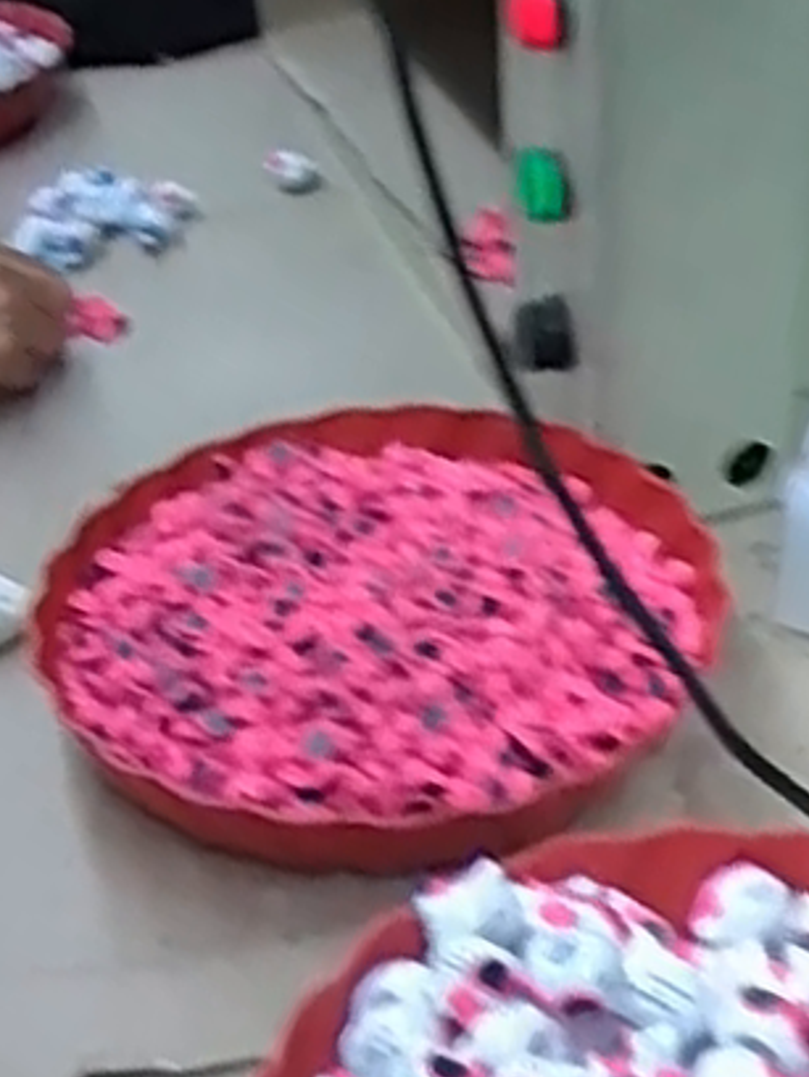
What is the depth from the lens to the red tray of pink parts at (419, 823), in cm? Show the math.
Edge pixels: (33, 614), (727, 614)
True span parallel to the image plane ≈ 25.6 cm
Span in the image = 727 - 33 = 694 px
Focal length ≈ 1700 px
Distance from the camera = focal length × true span / span in the image = 1700 × 25.6 / 694 = 62.7 cm
